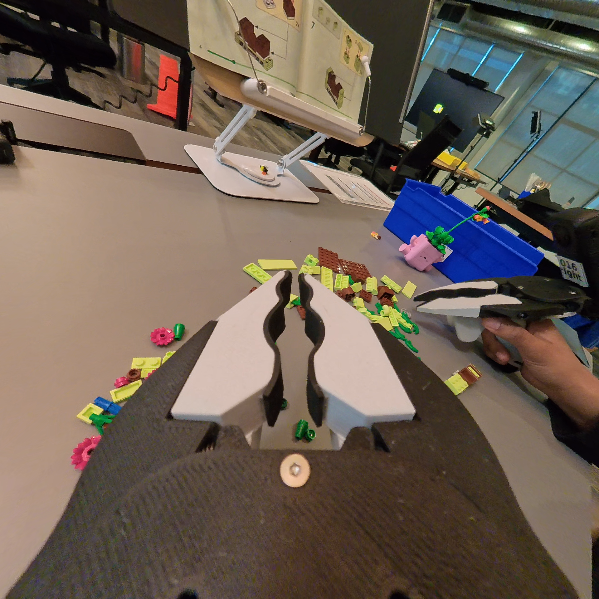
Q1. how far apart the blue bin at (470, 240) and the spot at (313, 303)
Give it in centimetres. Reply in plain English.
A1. It's about 47.9 cm.

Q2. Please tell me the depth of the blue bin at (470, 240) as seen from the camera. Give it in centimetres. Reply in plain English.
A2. About 45.9 cm from the camera.

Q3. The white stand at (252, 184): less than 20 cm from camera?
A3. Nope

